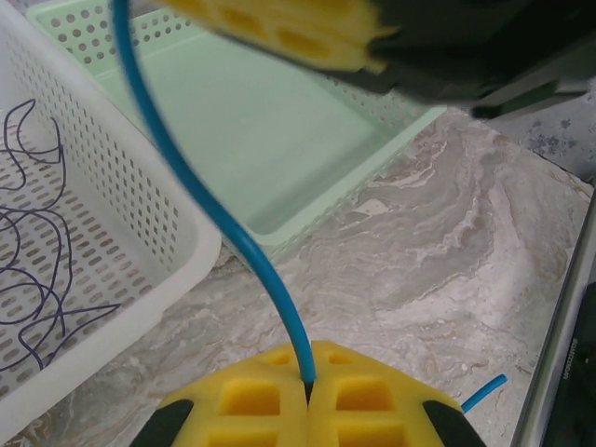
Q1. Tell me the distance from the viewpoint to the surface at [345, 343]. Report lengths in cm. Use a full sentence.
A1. Seen from the camera, the surface at [345, 343] lies at a depth of 30.4 centimeters.

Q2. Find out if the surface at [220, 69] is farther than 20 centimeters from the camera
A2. yep

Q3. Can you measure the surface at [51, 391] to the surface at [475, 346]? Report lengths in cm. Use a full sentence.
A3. The distance separating the surface at [51, 391] and the surface at [475, 346] is roughly 31.0 centimeters.

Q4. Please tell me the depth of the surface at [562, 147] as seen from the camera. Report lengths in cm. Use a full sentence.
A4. The surface at [562, 147] has a depth from the camera of 51.3 centimeters.

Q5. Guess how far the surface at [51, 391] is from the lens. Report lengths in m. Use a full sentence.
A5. The depth of the surface at [51, 391] is 0.165 meters.

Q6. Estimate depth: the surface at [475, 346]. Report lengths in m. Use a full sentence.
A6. The camera sees the surface at [475, 346] at a depth of 0.320 meters.

